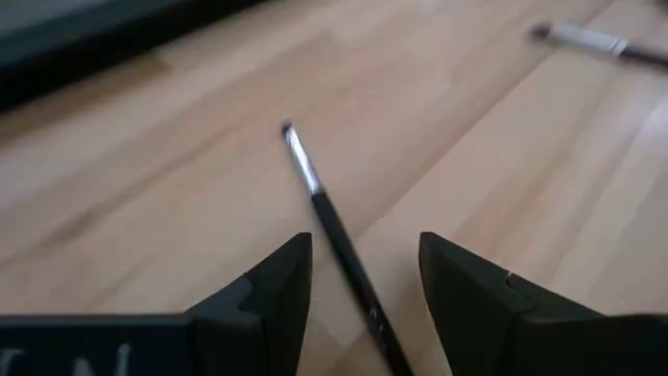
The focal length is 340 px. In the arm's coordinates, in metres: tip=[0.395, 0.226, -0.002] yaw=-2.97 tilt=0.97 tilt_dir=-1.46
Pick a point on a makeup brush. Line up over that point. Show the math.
Makeup brush: pixel (334, 235)
Going straight down, the gripper lands at: (364, 259)
Gap right in the image ≈ -0.011 m
Gap up in the image ≈ 0.007 m
Image right, in the arm's axes = (cos(yaw), sin(yaw)) = (cos(-2.97), sin(-2.97)) = (-0.985, -0.171)
Image up, in the arm's axes = (-sin(yaw), cos(yaw)) = (0.171, -0.985)
Move = gap right × image right + gap up × image up = -0.011 × (-0.985, -0.171) + 0.007 × (0.171, -0.985) = (0.012, -0.005) m
New position = tip + move = (0.395, 0.226) + (0.012, -0.005) = (0.407, 0.221) m
Distance to move = √(0.012² + (-0.005)²) = 0.013 m
Already lined up (within 0.02 m)? 0.013 < 0.02, so yes
